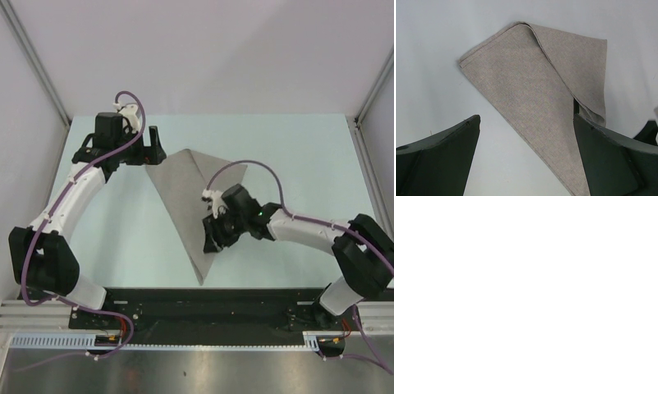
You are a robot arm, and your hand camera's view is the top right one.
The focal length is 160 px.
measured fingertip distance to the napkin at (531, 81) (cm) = 22.5
